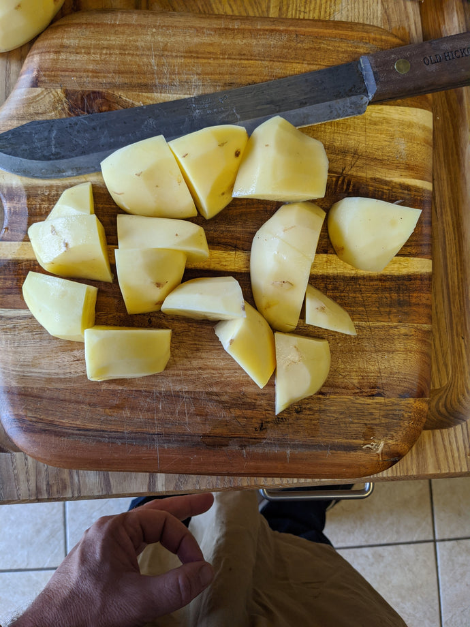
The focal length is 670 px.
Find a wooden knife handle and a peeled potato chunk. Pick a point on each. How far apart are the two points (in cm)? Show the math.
Wooden knife handle: pixel (421, 67), depth ≈ 43.8 cm
Peeled potato chunk: pixel (284, 262), depth ≈ 43.0 cm
Gap in the image plane ≈ 15.6 cm
Depth gap = 43.8 − 43.0 = 0.8 cm
Straight-line distance = √(gap in the image plane² + depth gap²) = √(15.6² + 0.8²) = 15.6 cm
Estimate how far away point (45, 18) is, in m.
0.45
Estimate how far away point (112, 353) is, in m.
0.42
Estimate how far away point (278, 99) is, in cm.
44.0
